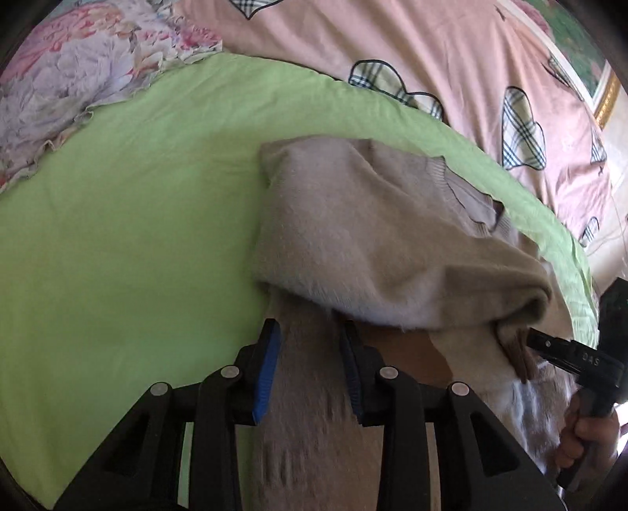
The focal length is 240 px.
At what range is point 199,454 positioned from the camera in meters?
0.042

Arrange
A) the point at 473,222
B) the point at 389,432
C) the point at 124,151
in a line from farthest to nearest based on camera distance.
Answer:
the point at 473,222, the point at 124,151, the point at 389,432

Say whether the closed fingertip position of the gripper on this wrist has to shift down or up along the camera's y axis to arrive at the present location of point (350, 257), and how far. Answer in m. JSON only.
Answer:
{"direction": "up", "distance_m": 0.039}

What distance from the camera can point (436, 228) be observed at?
0.166m

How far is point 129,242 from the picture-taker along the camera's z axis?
0.121 meters

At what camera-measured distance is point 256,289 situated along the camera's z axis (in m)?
0.132

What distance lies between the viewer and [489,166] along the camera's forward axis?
0.353m

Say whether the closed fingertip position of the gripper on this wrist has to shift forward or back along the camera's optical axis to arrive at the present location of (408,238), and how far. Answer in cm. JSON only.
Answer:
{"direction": "forward", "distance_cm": 2.5}

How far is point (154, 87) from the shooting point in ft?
0.687

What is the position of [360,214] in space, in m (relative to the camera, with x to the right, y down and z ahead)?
(0.034, -0.033, 0.156)

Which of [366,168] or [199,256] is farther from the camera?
[366,168]

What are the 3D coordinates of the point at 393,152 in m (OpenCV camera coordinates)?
(0.093, -0.123, 0.236)

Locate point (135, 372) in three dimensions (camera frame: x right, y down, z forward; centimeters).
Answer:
(-8.5, 5.2, 8.7)

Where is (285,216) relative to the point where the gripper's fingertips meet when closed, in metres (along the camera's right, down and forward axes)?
(-0.013, -0.062, 0.005)

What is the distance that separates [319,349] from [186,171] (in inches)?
6.23

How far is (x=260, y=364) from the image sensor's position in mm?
81

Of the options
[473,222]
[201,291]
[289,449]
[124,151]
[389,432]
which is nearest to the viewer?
[389,432]

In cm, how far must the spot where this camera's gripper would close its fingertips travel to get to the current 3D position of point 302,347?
1.4

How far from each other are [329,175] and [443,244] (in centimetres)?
9.7

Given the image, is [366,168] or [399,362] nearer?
[399,362]

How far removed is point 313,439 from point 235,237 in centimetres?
12.2

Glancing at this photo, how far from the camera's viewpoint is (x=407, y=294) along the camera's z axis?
13.1 cm

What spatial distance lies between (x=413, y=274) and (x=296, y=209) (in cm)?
8.0

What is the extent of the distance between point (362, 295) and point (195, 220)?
112 mm

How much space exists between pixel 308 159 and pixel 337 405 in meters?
0.164

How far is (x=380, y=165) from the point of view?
218 millimetres

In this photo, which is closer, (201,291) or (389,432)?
(389,432)
